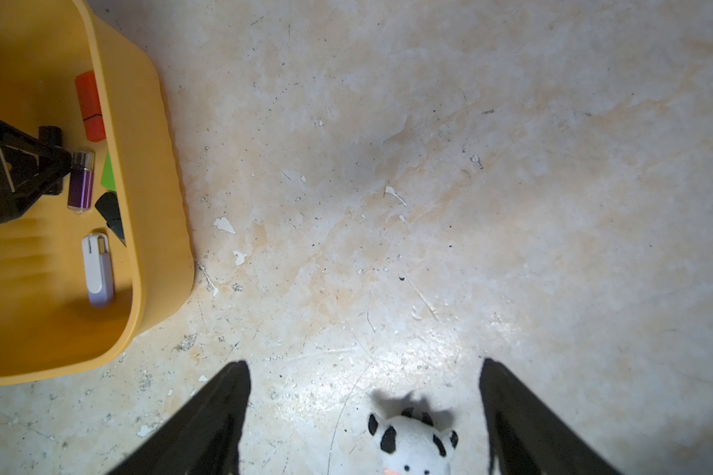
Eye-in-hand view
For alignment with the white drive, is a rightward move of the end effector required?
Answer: Nope.
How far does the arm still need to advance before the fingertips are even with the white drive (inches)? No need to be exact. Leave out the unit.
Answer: 5
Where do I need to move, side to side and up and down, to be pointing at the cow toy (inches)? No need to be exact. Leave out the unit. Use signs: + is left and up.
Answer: -2, -5
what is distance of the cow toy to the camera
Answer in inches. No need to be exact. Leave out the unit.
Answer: 8
